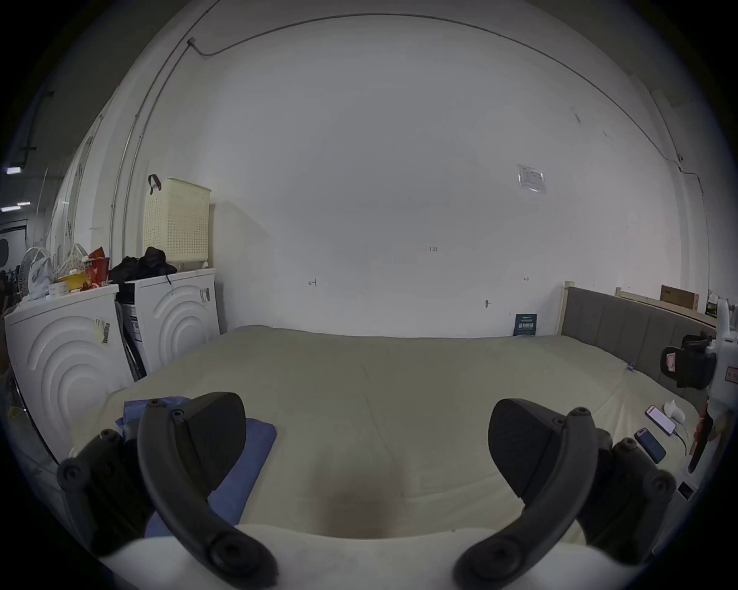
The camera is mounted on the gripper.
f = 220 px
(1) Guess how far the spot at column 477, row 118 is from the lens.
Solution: 94.7 cm
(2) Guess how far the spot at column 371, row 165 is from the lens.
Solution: 104.4 cm
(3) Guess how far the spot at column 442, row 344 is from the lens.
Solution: 100.3 cm
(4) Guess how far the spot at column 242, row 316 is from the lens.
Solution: 121.8 cm
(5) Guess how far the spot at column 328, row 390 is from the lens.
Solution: 61.4 cm
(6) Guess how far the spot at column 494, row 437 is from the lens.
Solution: 7.0 cm
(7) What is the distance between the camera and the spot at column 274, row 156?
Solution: 105.5 cm
